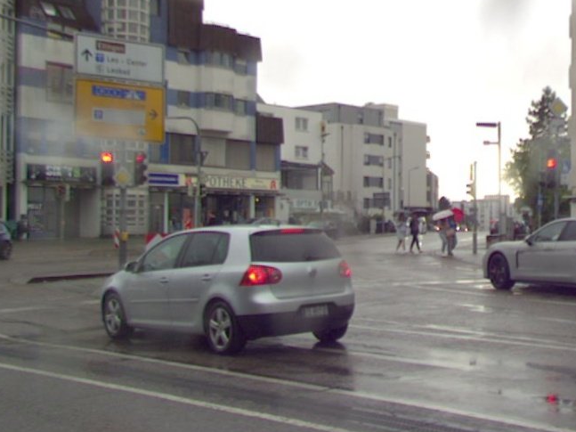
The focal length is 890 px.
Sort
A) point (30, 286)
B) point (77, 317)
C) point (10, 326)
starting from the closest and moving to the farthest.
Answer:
1. point (10, 326)
2. point (77, 317)
3. point (30, 286)

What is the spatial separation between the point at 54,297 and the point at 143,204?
41694 mm

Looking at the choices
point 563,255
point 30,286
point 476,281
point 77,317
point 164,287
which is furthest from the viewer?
point 30,286

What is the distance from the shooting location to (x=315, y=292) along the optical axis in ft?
33.5

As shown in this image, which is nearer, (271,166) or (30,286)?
(30,286)

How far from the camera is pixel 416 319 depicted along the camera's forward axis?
1204 cm

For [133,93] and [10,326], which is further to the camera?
[133,93]

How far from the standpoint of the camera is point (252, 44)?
67094 millimetres

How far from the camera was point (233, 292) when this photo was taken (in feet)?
33.5

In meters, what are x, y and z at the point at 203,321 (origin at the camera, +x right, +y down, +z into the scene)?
(-0.94, 1.20, 10.79)

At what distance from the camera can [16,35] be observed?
182ft

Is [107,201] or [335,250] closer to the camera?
[335,250]

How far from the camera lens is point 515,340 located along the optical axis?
9.70m

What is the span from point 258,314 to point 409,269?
38.1 ft

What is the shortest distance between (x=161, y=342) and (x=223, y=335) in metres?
0.96

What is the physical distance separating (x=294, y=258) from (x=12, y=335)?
4.43 m

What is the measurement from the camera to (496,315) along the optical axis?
39.1ft

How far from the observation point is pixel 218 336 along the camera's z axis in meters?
10.2

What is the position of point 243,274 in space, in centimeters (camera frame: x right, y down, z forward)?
(-46, 63, 1012)

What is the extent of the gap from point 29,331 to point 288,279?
432 centimetres

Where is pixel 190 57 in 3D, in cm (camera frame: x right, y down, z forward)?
(-650, -1072, 6357)

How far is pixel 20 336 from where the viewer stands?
1227 centimetres

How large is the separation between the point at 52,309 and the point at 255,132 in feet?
173
